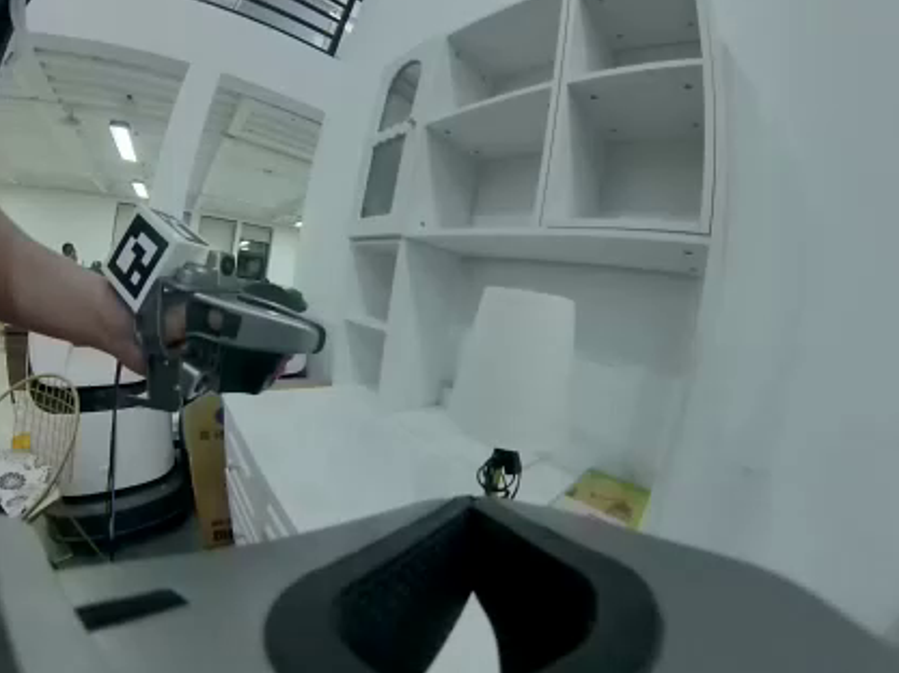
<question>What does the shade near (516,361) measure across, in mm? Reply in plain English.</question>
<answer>Side to side, the width of the shade near (516,361) is about 131 mm.</answer>
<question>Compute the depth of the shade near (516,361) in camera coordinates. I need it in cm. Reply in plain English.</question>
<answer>From where the picture was taken, the shade near (516,361) is about 34.8 cm away.</answer>
